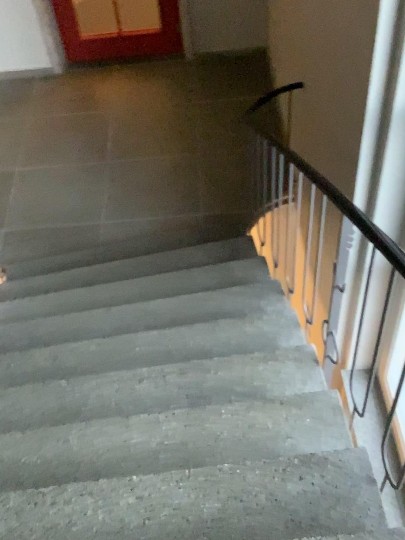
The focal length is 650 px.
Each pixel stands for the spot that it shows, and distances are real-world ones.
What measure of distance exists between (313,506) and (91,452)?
817 mm

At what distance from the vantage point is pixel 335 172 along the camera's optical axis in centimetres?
317

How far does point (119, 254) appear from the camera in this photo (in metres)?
4.22

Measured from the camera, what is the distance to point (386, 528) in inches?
74.7

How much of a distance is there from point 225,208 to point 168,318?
1508 mm

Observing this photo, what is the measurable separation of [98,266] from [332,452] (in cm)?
222

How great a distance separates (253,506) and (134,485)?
391 millimetres

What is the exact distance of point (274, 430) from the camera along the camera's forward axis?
7.78 feet

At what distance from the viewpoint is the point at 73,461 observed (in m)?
2.33

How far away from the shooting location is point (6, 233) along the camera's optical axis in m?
4.59

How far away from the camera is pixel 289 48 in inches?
167

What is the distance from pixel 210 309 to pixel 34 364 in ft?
2.99

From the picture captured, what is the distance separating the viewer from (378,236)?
219 cm

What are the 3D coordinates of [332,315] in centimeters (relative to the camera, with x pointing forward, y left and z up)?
(302, -60, -21)

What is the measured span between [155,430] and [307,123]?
2011 mm

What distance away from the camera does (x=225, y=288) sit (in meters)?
3.55

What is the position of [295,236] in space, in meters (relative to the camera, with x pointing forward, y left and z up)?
(3.16, -0.45, 0.16)

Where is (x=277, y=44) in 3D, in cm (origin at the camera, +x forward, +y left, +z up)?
(454, -52, 158)
